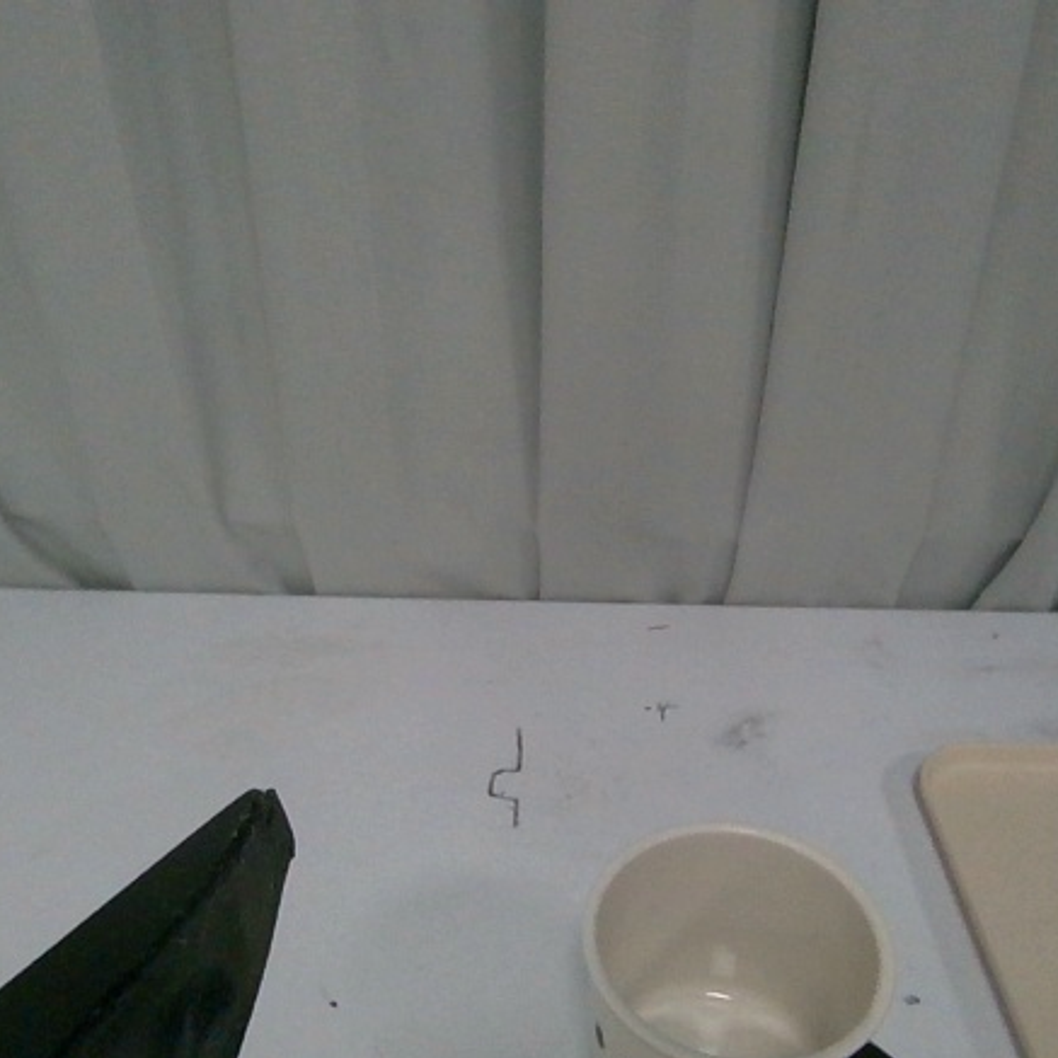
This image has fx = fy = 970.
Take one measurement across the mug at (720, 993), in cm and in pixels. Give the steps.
True size: about 8.7 cm
Edges: (594, 993), (889, 993)
Size in the image = 889 - 594 = 295 px
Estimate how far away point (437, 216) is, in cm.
47.0
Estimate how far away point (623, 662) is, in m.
0.57
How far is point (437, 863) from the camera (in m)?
0.44
